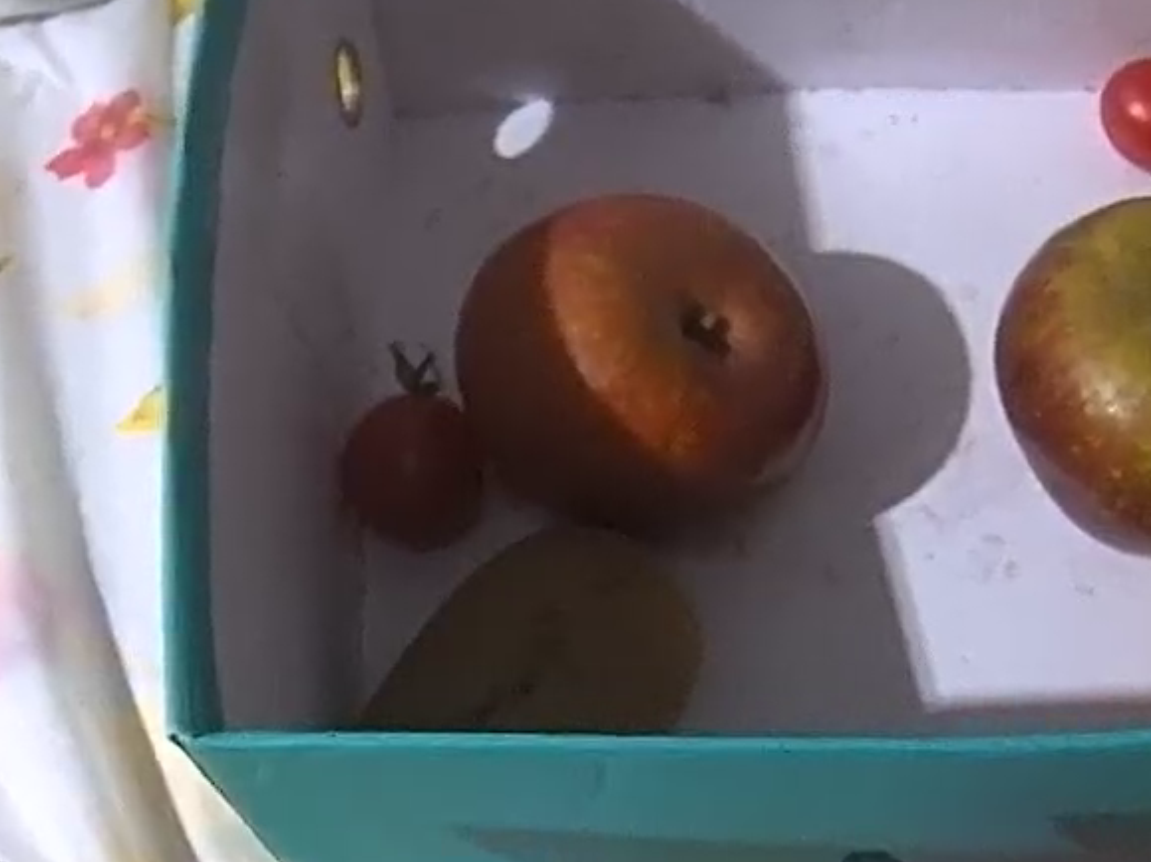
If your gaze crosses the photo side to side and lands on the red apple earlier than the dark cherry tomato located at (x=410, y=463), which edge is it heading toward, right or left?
left

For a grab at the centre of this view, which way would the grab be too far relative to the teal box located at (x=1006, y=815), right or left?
left

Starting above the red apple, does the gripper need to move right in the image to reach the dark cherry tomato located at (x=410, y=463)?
no

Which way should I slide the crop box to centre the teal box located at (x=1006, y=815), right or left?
right

